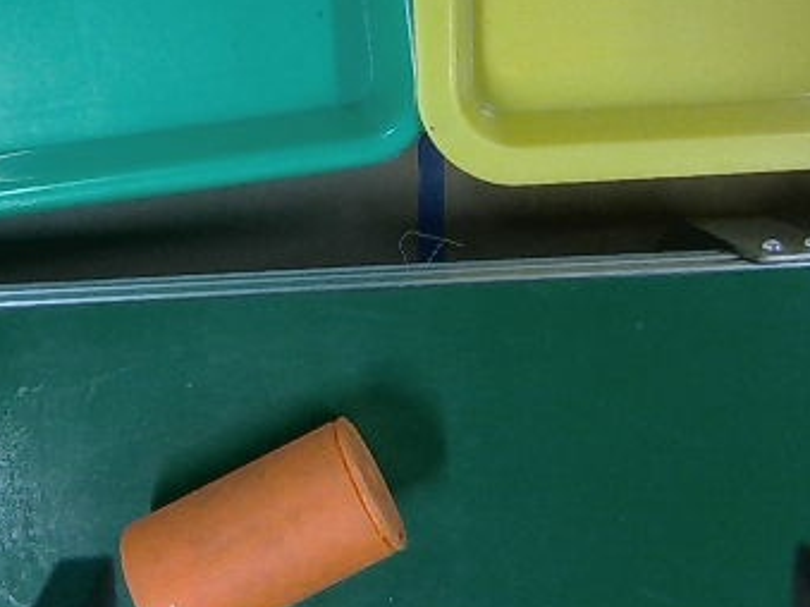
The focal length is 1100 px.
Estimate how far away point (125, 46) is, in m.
0.41
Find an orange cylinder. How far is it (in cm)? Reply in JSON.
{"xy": [304, 517], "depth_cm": 34.8}
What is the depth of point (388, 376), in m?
0.37
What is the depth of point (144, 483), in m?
0.37
